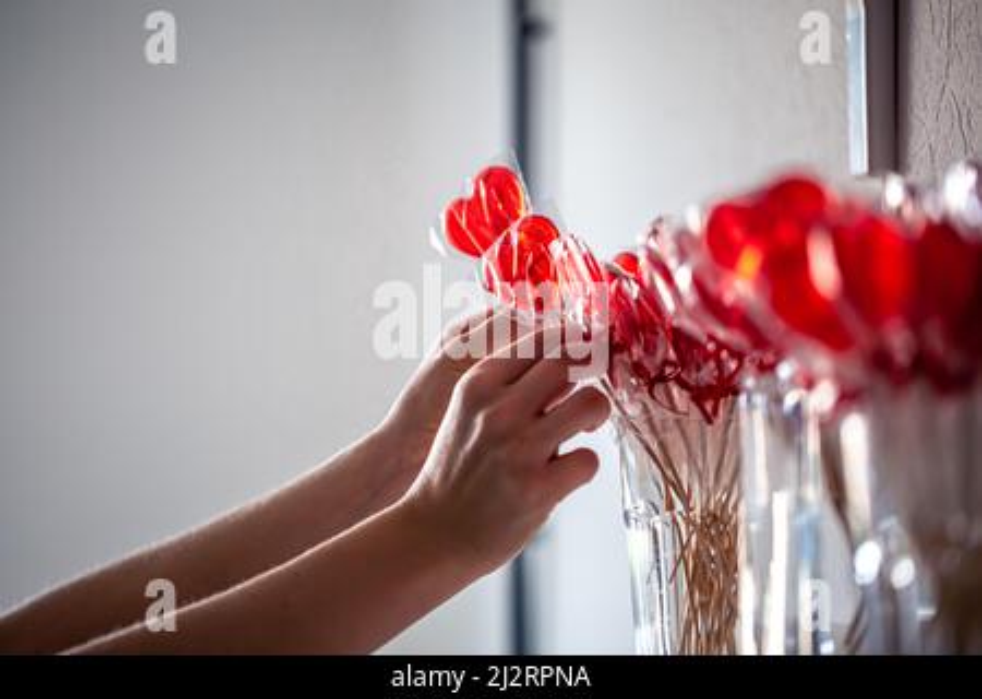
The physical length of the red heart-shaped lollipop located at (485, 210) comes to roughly 6 cm.
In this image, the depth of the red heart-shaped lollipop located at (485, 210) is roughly 112 cm.
